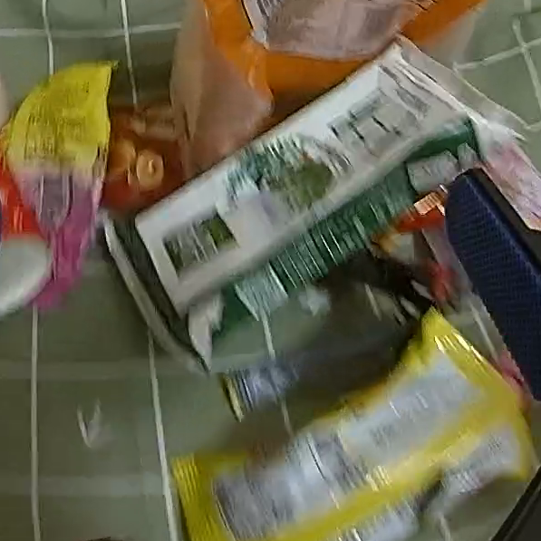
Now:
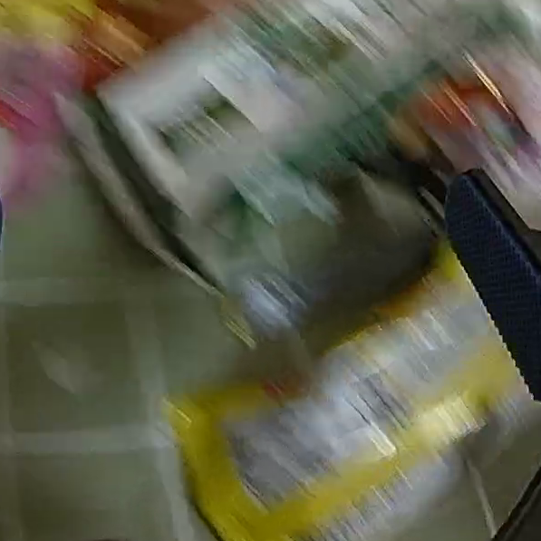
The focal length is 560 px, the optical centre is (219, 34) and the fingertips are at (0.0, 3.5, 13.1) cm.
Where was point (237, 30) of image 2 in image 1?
[230, 158]
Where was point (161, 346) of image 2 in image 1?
[164, 415]
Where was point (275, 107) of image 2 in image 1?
[257, 219]
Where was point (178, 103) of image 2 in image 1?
[180, 219]
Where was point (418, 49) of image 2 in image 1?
[385, 166]
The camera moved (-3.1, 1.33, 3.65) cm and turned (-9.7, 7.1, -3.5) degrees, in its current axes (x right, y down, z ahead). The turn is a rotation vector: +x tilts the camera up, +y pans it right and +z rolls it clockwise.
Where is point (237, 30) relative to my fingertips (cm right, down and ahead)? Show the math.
Match in image 1: (230, 158)
Lens distortion: small
With the camera's turn undone = (230, 158) rotated by (9.7, -7.1, 3.5) degrees = (156, 60)
Parallax in x = 156 − 237 = -81 px
Pixels from centre = 156 − 219 = -63 px
Depth = (focal length × move right − pixels from centre × move ahead) / parallax = (560 × (-3.1) − (-63) × 3.65) / (-81) = (-1736 − (-229.95)) / (-81) = -1506.05 / (-81) = 18.6 cm
Right of the camera = (x − centre x) × depth / focal length = (237 − 219) × 18.6 / 560 = 0.6 cm
Down from the camera = (y − centre y) × depth / focal length = (30 − 34) × 18.6 / 560 = -0.1 cm
Offset = (right, down, depth) − fingertips = (0.6, -0.1, 18.6) − (0.0, 3.5, 13.1) = (0.6, -3.6, 5.5) cm
If I closed now, would that point be between the fingertips? no
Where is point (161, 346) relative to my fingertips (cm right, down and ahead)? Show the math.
Match in image 1: (164, 415)
Lens distortion: too large to triangulate
Depth by eye ≈ 14.8 cm
Right of the camera ≈ -1.7 cm
Down from the camera ≈ 9.4 cm
Offset = (right, down, depth) − fingertips = (-1.7, 9.4, 14.8) − (0.0, 3.5, 13.1) = (-1.7, 5.9, 1.7) cm
If I closed now, would that point be between the fingertips? no
